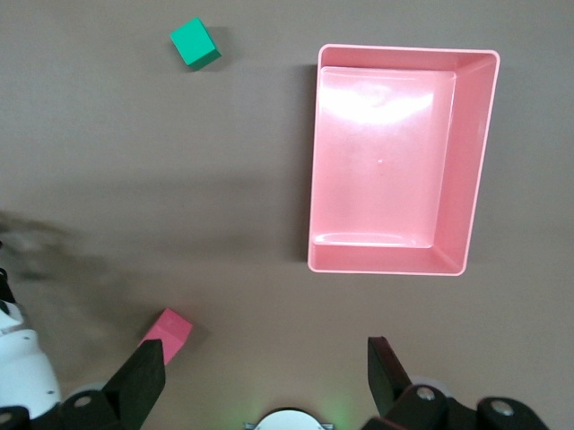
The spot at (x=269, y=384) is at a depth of 701 millimeters.
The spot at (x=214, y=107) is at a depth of 565 millimeters.
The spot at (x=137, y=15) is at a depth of 531 millimeters.
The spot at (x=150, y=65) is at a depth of 549 millimeters.
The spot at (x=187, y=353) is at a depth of 683 millimeters.
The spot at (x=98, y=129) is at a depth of 574 millimeters.
